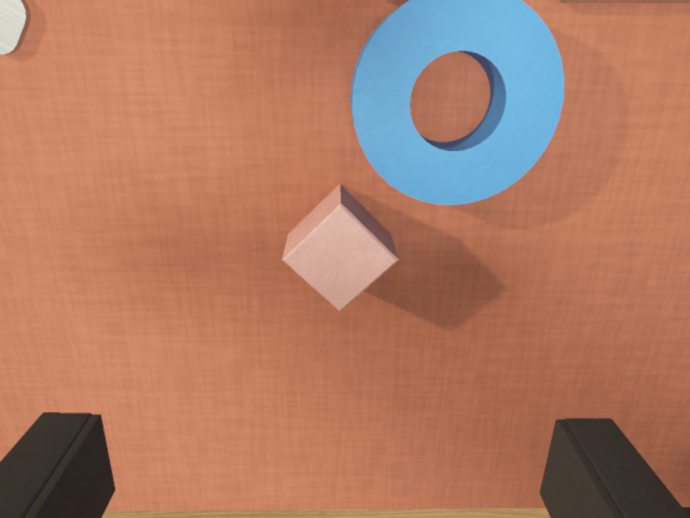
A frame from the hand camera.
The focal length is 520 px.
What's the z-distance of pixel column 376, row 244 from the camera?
17.9 cm
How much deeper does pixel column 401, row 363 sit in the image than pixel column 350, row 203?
4.4 cm
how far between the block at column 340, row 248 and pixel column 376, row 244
1.3 cm
